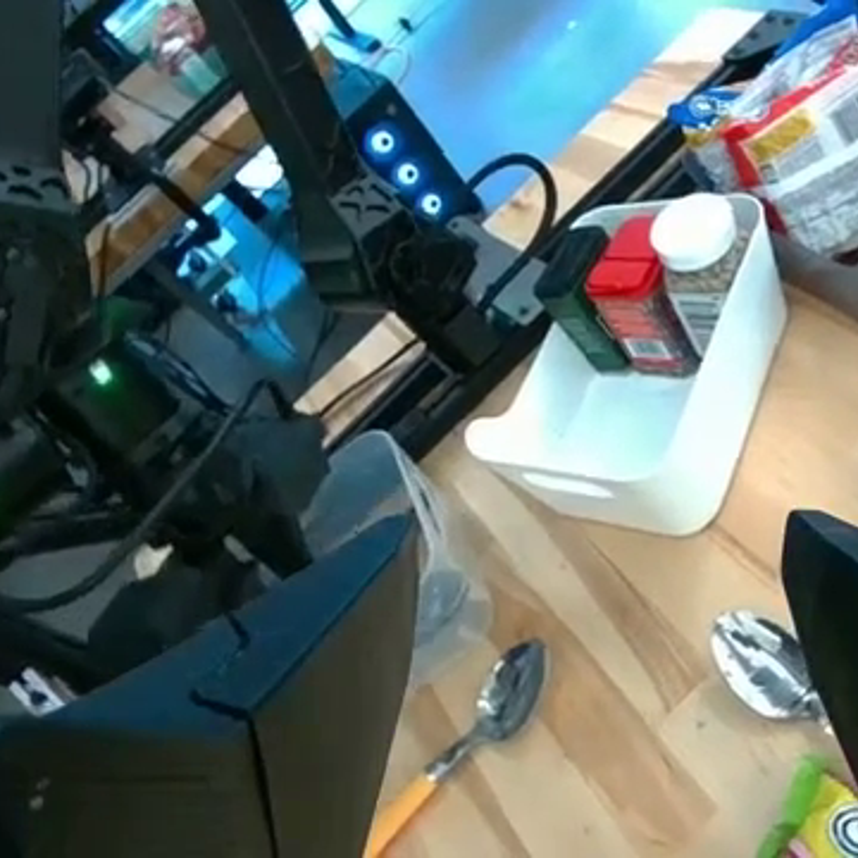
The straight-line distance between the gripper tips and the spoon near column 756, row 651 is 0.282 m.
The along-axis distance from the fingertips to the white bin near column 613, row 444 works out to 0.368 m.
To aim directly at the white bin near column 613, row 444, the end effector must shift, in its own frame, down.
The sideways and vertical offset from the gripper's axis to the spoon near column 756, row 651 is 0.089 m to the right and 0.172 m down.
